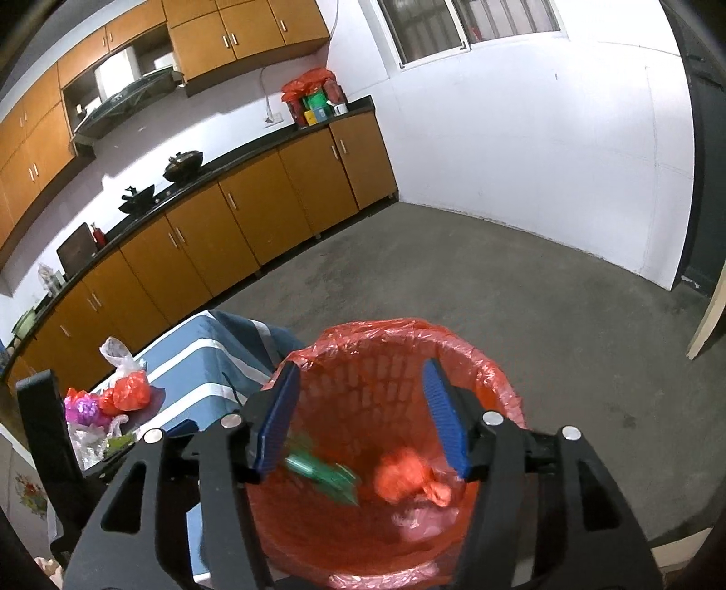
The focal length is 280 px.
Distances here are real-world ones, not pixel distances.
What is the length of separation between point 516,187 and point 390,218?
93.1cm

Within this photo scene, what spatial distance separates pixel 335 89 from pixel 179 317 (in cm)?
203.2

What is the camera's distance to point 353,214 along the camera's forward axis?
2031mm

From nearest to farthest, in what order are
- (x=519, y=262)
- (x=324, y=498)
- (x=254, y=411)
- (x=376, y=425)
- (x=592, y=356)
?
(x=254, y=411)
(x=324, y=498)
(x=376, y=425)
(x=592, y=356)
(x=519, y=262)

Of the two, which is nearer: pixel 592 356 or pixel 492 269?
pixel 592 356

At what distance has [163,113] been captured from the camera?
138.2cm

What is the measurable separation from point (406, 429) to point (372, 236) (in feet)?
4.884

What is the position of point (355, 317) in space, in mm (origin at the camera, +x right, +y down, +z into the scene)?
(-29, 92, 1180)

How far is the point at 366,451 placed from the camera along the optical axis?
368mm

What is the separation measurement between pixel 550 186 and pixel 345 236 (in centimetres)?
130.9

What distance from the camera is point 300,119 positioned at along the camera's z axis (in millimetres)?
1859

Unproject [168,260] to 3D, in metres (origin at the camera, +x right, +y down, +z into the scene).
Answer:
(-1.195, -0.211, 1.416)

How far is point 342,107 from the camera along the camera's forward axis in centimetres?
175.5

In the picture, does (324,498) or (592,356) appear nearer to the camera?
(324,498)

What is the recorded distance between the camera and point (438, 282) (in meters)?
1.188

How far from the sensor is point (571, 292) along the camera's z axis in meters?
0.857

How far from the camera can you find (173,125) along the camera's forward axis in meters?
1.476
